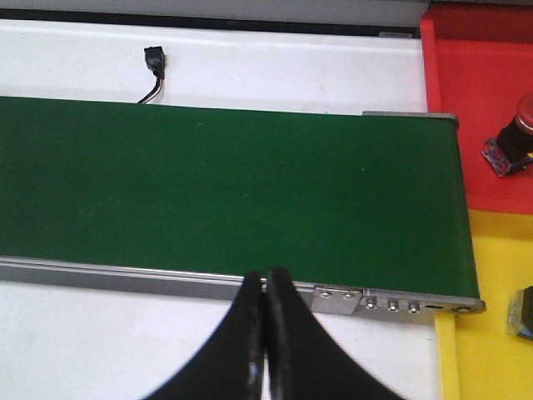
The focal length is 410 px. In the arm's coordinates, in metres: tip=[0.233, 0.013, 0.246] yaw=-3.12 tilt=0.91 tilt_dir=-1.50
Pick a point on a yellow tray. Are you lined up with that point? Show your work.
Yellow tray: at (485, 362)
Going straight down, the gripper lands at: (292, 379)
Error right in the image ≈ 0.146 m
Error up in the image ≈ 0.017 m
Image right, in the arm's axes = (cos(yaw), sin(yaw)) = (cos(-3.12), sin(-3.12)) = (-1.000, -0.022)
Image up, in the arm's axes = (-sin(yaw), cos(yaw)) = (0.022, -1.000)
Move = error right × image right + error up × image up = 0.146 × (-1.000, -0.022) + 0.017 × (0.022, -1.000) = (-0.146, -0.020) m
New position = tip + move = (0.233, 0.013) + (-0.146, -0.020) = (0.087, -0.007) m
Distance to move = √((-0.146)² + (-0.020)²) = 0.147 m
Lined up (within 0.02 m)? 0.147 ≥ 0.02, so no
